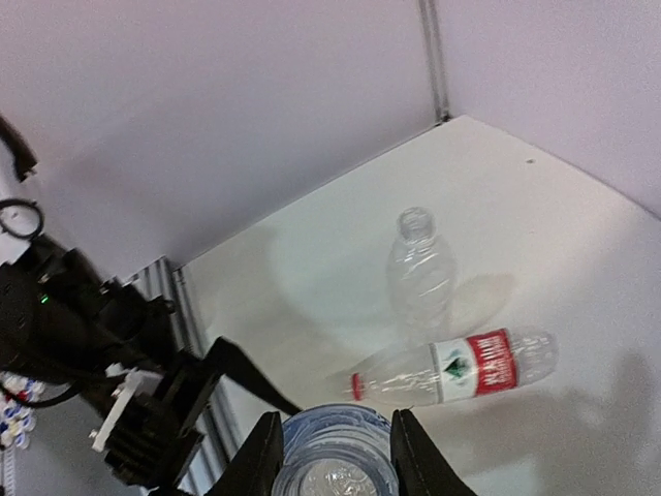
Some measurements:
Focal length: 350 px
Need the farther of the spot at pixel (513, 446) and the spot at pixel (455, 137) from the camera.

the spot at pixel (455, 137)

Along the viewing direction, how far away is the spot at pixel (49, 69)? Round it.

38cm

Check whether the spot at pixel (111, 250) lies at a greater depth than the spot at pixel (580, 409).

yep

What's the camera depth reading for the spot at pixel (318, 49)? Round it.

59cm

